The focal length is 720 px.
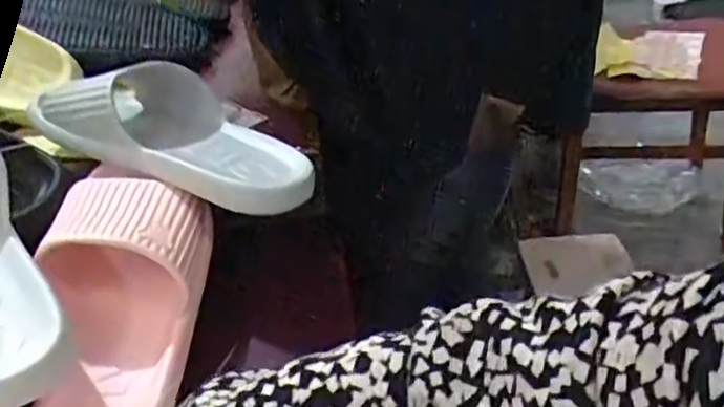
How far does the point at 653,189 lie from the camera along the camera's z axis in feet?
6.794

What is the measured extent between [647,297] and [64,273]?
388 millimetres

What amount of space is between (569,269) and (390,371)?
2.822 ft

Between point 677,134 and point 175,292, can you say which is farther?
point 677,134

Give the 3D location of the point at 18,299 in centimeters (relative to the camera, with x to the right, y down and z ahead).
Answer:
(-20.4, 5.7, 42.5)

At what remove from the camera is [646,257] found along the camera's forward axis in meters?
1.979

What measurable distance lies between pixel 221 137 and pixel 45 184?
139 mm

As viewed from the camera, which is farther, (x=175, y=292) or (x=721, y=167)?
(x=721, y=167)

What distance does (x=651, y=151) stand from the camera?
1.727 m

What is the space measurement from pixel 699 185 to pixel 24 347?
5.905 ft

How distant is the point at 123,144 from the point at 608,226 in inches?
63.78

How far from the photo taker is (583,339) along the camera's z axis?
0.275 meters

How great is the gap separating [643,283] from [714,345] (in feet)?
0.222

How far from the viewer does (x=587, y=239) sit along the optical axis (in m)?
1.089

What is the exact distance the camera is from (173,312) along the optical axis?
1.581 ft

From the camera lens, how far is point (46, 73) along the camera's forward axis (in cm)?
66.1

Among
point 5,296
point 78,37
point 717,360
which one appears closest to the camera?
point 717,360

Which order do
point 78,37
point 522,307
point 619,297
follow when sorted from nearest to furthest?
point 619,297 < point 522,307 < point 78,37

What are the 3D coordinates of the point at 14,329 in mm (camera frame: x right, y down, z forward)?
(-199, 72, 410)

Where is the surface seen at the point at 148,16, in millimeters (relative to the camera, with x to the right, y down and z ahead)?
(-226, -198, 758)

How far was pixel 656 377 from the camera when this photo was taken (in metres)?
0.249

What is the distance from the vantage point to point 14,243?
452 millimetres

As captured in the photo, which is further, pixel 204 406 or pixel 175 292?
pixel 175 292
